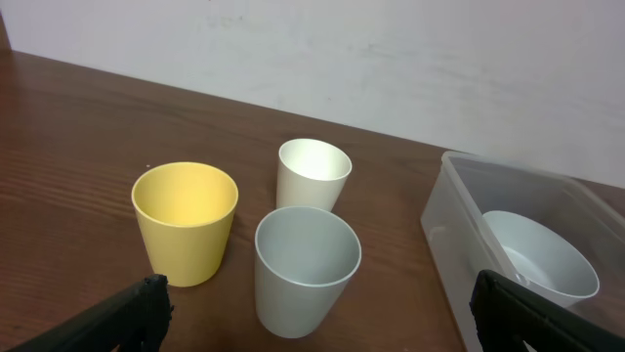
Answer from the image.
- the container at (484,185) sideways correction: right by 0.21 meters
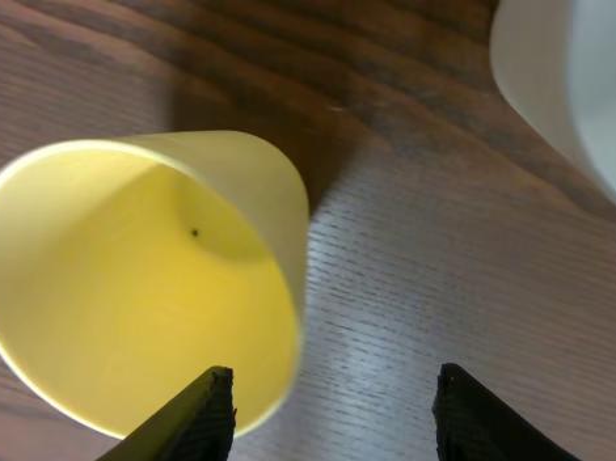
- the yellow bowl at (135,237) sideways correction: left by 0.06 meters
